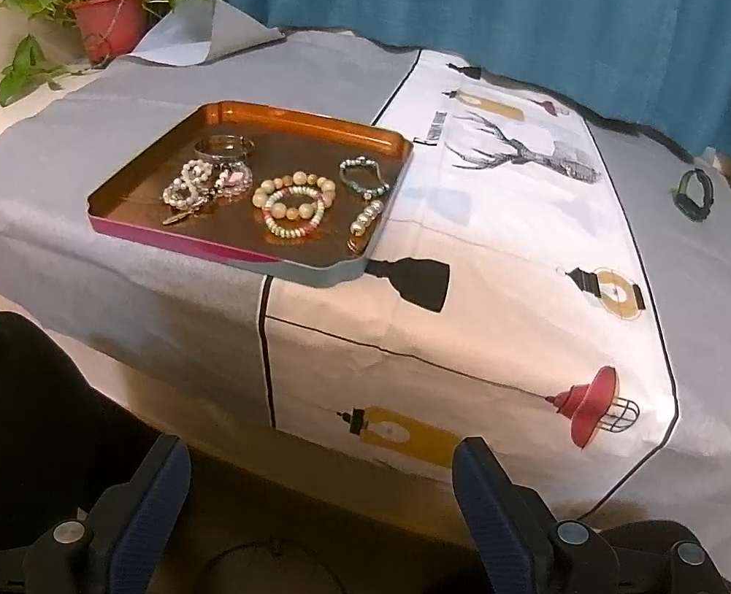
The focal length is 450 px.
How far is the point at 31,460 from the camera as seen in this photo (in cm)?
22.6

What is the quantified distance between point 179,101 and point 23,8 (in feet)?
1.298

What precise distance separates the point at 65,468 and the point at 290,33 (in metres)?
0.869

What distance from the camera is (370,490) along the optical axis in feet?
1.879

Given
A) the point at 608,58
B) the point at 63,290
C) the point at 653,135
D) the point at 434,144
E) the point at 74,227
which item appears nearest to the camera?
the point at 74,227

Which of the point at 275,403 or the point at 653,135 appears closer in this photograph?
the point at 275,403

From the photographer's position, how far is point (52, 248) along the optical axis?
1.144 ft

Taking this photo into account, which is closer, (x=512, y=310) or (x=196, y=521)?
(x=512, y=310)

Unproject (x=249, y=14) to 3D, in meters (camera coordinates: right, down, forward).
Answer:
(-0.218, -0.576, 0.760)

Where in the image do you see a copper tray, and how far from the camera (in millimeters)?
(142, 169), 397 millimeters

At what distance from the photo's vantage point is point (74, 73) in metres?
0.642

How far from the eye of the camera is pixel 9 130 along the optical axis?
47.0cm

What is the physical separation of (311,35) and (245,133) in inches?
18.66

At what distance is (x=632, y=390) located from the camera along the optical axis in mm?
282

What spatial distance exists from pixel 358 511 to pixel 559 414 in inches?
17.50

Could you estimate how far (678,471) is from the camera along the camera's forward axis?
11.27 inches

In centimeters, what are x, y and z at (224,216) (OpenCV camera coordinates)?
(-11.7, -6.9, 36.0)

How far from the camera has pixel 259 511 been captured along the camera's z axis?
663 millimetres

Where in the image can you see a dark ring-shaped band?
[696,193]
